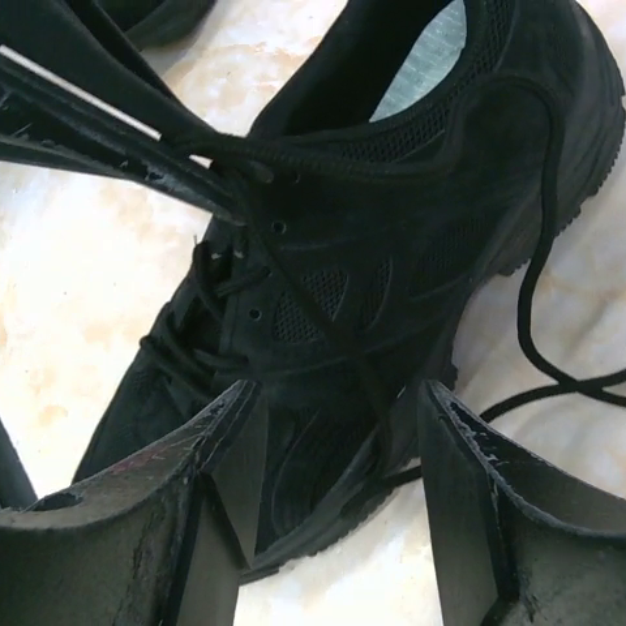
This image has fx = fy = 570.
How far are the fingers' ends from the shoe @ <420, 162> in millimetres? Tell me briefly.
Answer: Approximately 69 millimetres.
